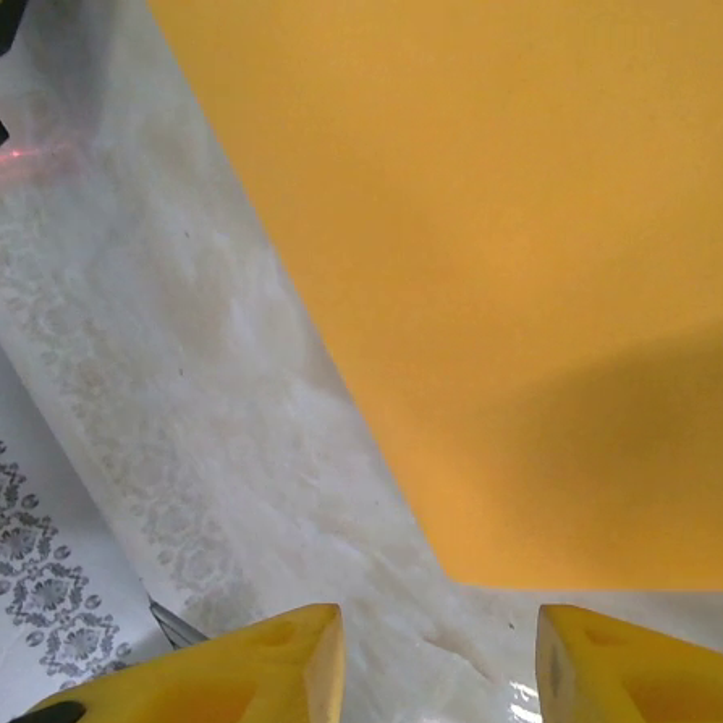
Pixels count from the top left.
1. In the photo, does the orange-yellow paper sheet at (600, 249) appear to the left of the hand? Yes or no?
No
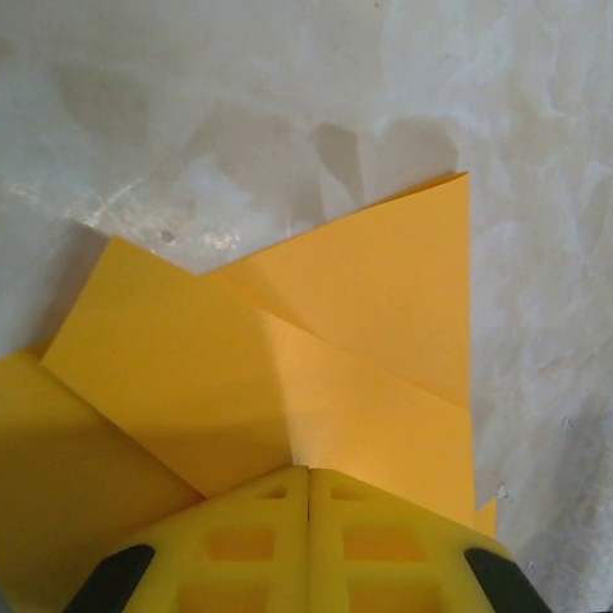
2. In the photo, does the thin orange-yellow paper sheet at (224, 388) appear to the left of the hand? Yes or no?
Yes
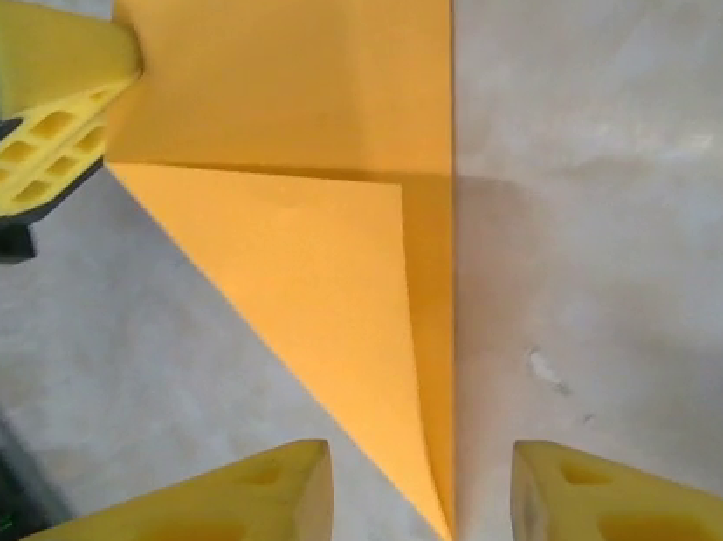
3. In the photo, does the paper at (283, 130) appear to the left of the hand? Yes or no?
Yes
